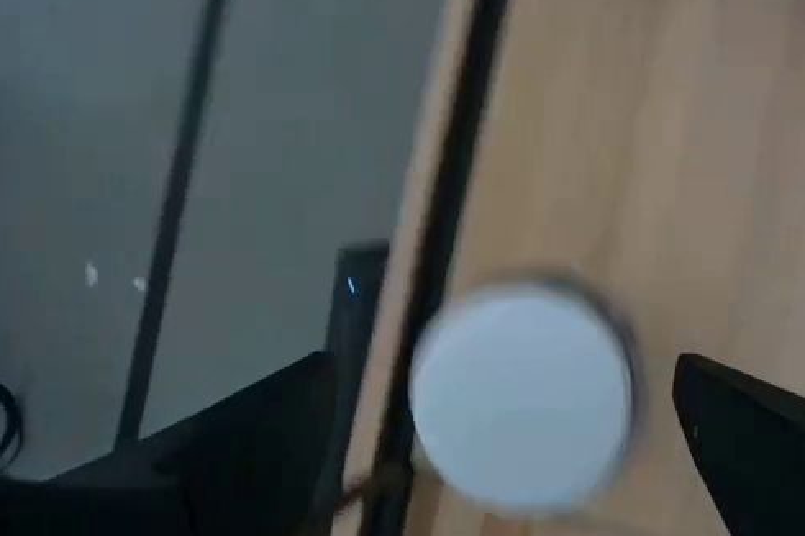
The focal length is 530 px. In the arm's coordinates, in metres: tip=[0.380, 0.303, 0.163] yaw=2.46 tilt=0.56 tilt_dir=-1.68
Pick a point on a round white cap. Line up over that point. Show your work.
Round white cap: pixel (522, 390)
Spot straight below the gripper: (529, 379)
Error right in the image ≈ -0.002 m
Error up in the image ≈ -0.003 m
Image right, in the arm's axes = (cos(yaw), sin(yaw)) = (cos(2.46), sin(2.46)) = (-0.777, 0.630)
Image up, in the arm's axes = (-sin(yaw), cos(yaw)) = (-0.630, -0.777)
Move = error right · image right + error up · image up = -0.002 · (-0.777, 0.630) + (-0.003) · (-0.630, -0.777) = (0.003, 0.001) m
New position = tip + move = (0.380, 0.303) + (0.003, 0.001) = (0.383, 0.304) m
Length of the move = √(0.003² + 0.001²) = 0.003 m
Lined up before moving (within 0.02 m)? 0.003 < 0.02, so yes
